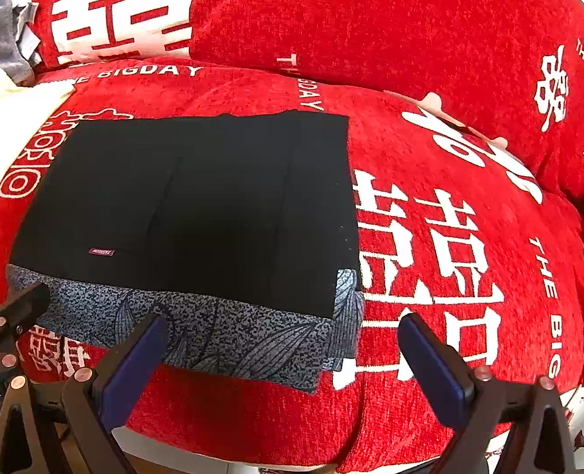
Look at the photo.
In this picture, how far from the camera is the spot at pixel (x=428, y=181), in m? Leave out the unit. 0.307
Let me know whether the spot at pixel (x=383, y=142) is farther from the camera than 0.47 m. no
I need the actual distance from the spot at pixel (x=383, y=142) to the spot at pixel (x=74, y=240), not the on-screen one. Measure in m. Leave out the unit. 0.356
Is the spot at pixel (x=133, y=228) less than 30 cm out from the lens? yes
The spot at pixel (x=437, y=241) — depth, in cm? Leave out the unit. 25.4
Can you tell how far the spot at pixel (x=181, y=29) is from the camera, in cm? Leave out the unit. 34.9
